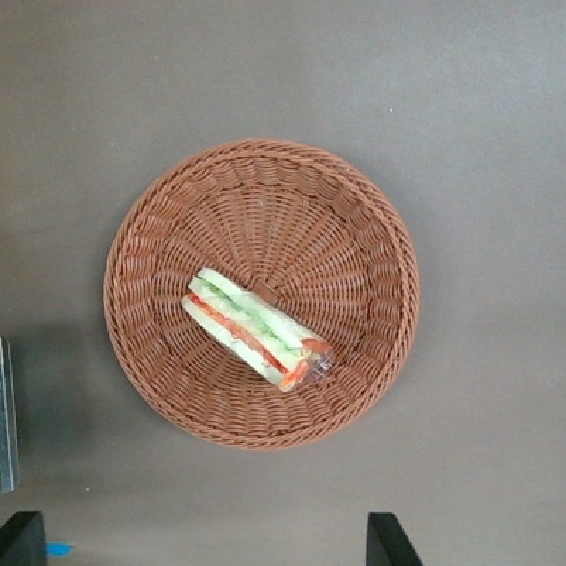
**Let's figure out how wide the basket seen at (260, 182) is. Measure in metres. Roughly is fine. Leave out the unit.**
0.29

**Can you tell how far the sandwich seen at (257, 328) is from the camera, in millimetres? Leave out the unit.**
475

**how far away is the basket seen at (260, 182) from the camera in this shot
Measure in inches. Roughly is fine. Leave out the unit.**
20

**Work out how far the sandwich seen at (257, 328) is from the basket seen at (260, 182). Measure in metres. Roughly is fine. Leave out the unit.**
0.15

